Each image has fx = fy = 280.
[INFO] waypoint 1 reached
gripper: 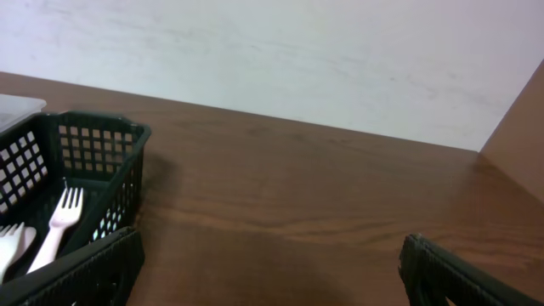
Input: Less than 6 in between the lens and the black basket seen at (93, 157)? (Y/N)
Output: N
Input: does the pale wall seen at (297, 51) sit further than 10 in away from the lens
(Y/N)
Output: Y
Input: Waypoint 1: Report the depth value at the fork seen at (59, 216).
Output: 11.0 in or so.
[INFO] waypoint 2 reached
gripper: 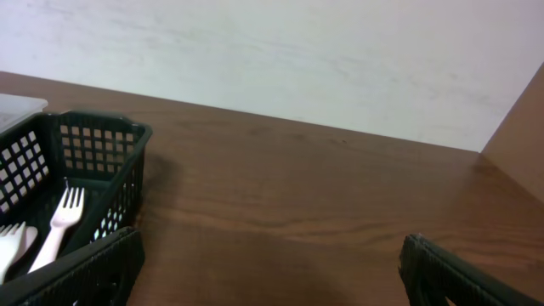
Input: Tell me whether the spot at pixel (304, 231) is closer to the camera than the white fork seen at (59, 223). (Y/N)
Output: N
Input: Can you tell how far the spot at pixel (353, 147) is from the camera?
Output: Its depth is about 22.2 in.
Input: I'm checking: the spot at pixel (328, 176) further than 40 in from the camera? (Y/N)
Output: N
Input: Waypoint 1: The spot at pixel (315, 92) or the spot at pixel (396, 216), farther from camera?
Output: The spot at pixel (315, 92) sits farther back.
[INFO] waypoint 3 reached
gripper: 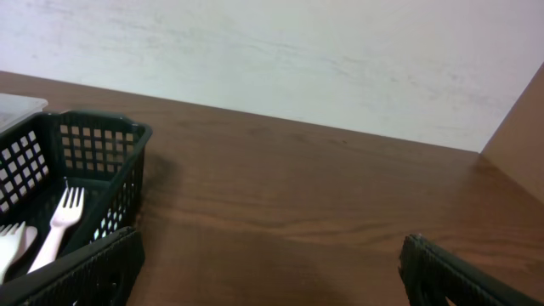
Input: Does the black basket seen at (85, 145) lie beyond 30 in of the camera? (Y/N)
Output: N
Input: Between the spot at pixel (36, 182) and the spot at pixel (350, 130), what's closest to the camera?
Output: It looks like the spot at pixel (36, 182) is nearer.
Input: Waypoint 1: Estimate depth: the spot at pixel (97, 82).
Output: Approximately 22.7 in.
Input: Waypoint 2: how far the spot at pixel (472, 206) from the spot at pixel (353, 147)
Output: It comes to 8.8 in.
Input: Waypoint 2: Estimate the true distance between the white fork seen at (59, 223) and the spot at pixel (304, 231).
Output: Approximately 10.4 in.
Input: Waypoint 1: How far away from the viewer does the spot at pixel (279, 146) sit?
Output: Maybe 20.1 in.
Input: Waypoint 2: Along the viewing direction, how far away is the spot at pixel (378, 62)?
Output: That's 22.0 in.
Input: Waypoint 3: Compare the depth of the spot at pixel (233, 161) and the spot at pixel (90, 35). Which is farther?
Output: That would be the spot at pixel (90, 35).
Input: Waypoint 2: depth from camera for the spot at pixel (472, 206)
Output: 17.9 in, roughly.
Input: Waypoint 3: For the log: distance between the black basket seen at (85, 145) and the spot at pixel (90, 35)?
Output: Looks like 12.7 in.
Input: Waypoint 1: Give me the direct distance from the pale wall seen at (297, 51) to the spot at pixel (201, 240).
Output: 16.0 in or so.
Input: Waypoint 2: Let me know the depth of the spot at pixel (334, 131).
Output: Around 24.1 in.
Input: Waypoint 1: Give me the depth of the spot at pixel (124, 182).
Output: I'd estimate 10.6 in.
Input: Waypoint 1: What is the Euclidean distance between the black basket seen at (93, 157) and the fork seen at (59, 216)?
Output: About 3.0 in apart.
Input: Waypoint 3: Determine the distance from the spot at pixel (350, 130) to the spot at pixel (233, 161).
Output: Close to 12.6 in.
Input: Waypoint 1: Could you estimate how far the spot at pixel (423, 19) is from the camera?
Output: Around 20.6 in.
